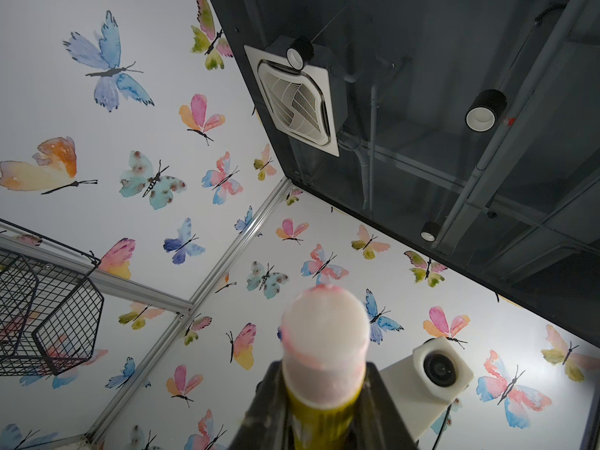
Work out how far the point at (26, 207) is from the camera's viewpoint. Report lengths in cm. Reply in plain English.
Along the camera's viewing axis, the point at (26, 207) is 45 cm out.
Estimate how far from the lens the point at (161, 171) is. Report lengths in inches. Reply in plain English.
The camera sees the point at (161, 171) at a depth of 24 in.
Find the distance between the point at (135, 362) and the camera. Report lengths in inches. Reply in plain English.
The point at (135, 362) appears at a camera distance of 30 in.
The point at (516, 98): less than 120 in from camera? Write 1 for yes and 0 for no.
1
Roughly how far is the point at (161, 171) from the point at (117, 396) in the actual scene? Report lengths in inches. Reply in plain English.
The estimated distance from the point at (117, 396) to the point at (161, 171) is 25 in.
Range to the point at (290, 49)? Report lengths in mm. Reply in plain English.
In camera coordinates, the point at (290, 49) has a depth of 1742 mm.
